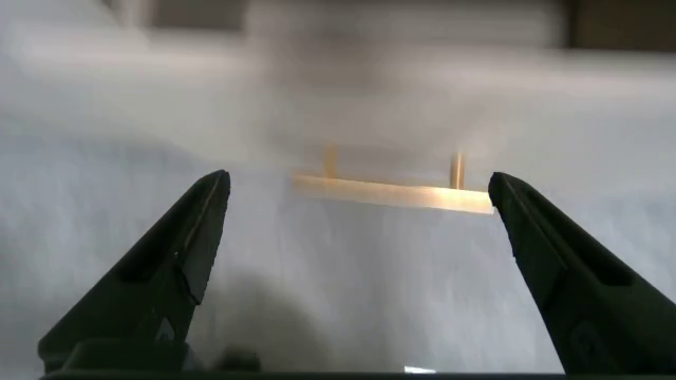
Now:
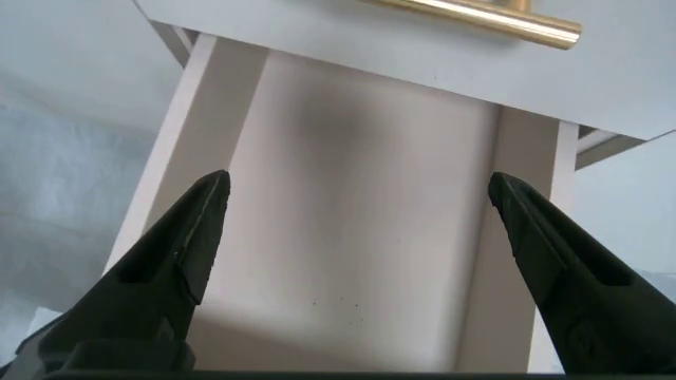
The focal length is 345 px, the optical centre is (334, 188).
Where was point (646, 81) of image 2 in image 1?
out of view
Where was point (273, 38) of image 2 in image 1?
out of view
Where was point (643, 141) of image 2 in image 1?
out of view
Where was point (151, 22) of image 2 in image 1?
out of view
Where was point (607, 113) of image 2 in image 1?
out of view
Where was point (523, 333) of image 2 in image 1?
out of view
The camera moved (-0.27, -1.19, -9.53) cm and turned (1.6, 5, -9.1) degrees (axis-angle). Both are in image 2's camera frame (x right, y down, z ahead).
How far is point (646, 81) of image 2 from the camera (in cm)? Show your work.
Same point in image 1: out of view, so can't triangulate
Estimated depth ≈ 19.8 cm
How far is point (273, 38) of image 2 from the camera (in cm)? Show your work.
Same point in image 1: out of view, so can't triangulate
Estimated depth ≈ 25.0 cm
